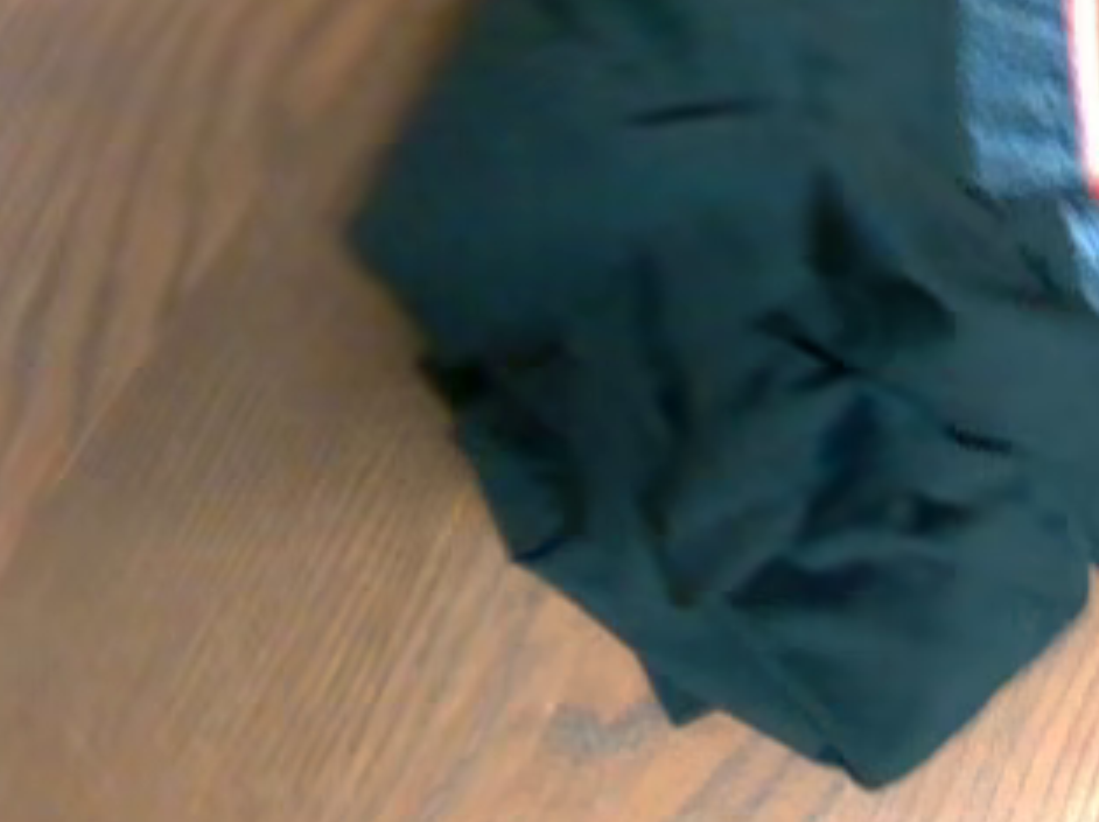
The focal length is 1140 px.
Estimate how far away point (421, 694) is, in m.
0.350
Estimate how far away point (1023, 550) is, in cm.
31.4
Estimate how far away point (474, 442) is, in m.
0.335
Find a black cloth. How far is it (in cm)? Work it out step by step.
Location: (820, 431)
Endpoints: (509, 543), (1018, 203)
Apparent size = sqrt((1018 - 509)**2 + (543 - 203)**2) = 612 px
True size ~ 17.4 cm
Depth = focal length * true size / apparent size = 1140 * 17.4 / 612 = 32.4 cm
